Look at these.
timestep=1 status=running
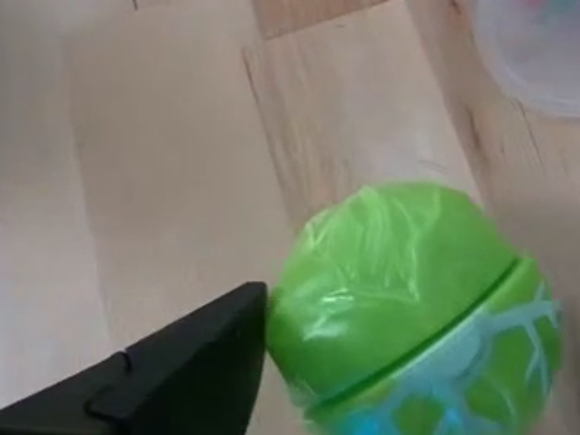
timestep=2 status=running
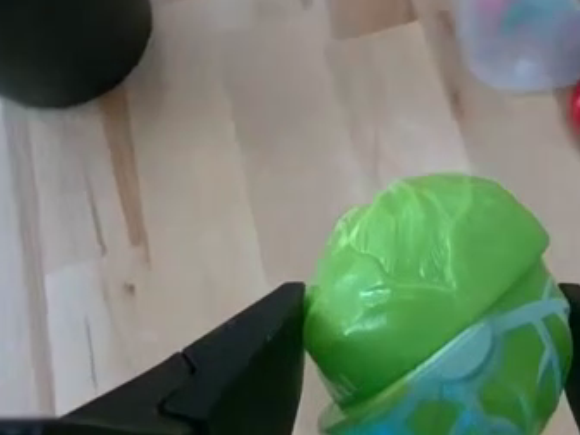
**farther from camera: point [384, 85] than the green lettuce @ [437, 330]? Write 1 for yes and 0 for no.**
1

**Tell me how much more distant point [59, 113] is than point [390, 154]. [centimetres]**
It's 3.7 centimetres farther away.

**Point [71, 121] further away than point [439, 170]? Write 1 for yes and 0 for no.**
1

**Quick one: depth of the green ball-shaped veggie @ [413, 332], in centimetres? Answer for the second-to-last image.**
8.2 centimetres, roughly.

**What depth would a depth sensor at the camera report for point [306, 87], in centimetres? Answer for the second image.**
Approximately 23.5 centimetres.

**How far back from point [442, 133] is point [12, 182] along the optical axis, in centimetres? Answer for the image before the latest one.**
Something like 2.2 centimetres.

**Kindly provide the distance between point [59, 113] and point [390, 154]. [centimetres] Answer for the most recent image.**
I get 14.2 centimetres.

